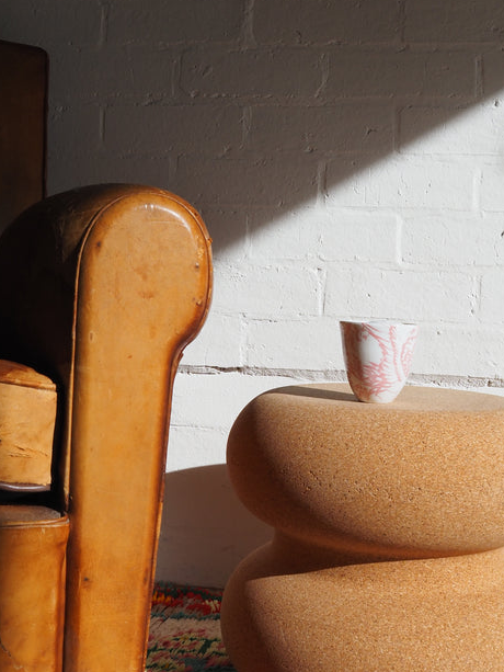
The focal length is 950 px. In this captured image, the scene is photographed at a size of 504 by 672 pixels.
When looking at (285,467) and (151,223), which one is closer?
(151,223)

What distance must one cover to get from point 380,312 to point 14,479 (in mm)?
981

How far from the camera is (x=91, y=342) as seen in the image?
43.2 inches

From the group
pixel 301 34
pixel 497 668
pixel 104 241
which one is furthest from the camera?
pixel 301 34

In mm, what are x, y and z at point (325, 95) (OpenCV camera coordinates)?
(150, -486, 1897)

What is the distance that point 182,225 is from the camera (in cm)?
111

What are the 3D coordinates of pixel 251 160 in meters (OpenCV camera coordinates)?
(0.00, -0.36, 1.93)

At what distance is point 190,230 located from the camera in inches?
43.8

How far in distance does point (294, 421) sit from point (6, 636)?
48cm

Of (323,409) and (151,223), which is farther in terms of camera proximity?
(323,409)

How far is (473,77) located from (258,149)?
0.46 metres

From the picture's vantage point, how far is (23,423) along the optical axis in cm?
110

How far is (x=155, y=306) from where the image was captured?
3.62 ft

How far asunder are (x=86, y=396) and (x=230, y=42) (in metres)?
1.08

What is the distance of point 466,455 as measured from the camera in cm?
129

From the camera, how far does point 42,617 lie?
110 centimetres

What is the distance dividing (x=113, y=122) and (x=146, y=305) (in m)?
0.99

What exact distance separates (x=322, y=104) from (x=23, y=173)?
61 centimetres

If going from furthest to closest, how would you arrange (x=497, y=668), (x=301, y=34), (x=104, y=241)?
1. (x=301, y=34)
2. (x=497, y=668)
3. (x=104, y=241)

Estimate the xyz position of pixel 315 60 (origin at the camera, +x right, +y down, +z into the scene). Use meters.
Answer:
(0.13, -0.56, 1.90)

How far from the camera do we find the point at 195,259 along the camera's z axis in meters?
1.11

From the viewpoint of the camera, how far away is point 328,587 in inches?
52.9

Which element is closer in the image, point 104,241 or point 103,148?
point 104,241
